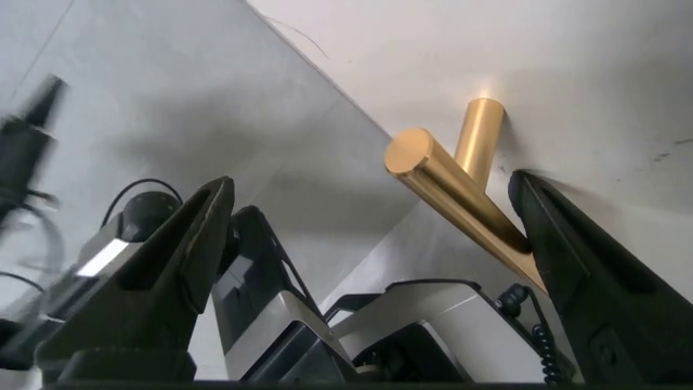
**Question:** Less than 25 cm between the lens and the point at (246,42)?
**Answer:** No.

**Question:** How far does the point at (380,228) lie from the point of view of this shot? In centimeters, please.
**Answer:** Around 94.2 cm.

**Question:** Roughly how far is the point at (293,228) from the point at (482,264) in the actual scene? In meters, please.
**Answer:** Around 0.429 m.

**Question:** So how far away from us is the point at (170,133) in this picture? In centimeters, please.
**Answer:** Around 60.5 cm.

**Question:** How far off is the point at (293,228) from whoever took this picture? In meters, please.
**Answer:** Around 0.846 m.

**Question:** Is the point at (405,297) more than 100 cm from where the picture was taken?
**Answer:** No.

